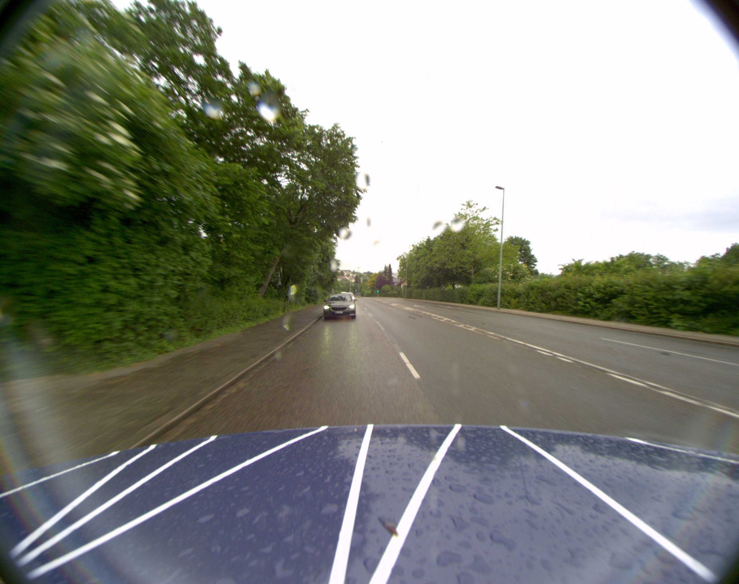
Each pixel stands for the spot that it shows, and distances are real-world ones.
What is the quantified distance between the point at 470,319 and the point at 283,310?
1169 centimetres

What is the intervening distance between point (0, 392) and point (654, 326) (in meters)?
19.7

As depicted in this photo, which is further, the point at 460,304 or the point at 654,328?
the point at 460,304

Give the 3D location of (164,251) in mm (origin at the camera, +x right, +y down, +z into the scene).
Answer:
(-4091, -862, 5133)

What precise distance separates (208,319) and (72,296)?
11.7ft

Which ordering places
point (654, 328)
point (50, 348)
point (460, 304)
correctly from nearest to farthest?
point (50, 348), point (654, 328), point (460, 304)

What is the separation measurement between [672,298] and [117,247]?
18.2m

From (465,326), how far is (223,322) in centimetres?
979

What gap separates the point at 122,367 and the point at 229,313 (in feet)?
12.7

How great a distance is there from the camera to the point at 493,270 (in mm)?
30823

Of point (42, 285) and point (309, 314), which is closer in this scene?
point (42, 285)

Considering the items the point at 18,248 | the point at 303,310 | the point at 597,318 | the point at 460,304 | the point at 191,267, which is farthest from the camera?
the point at 460,304

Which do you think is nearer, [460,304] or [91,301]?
[91,301]

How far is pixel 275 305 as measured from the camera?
560 inches

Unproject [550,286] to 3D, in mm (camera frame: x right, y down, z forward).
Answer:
(12675, -623, 18369)

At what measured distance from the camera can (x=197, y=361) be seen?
584cm

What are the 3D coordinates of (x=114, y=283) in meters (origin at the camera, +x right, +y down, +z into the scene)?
(-4.41, -0.20, 4.46)

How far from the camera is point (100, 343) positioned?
4344 millimetres

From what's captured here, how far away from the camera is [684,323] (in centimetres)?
1045

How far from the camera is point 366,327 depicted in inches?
475

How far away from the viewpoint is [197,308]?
745 centimetres

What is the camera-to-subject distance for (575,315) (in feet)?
52.9

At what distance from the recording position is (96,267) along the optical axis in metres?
4.12
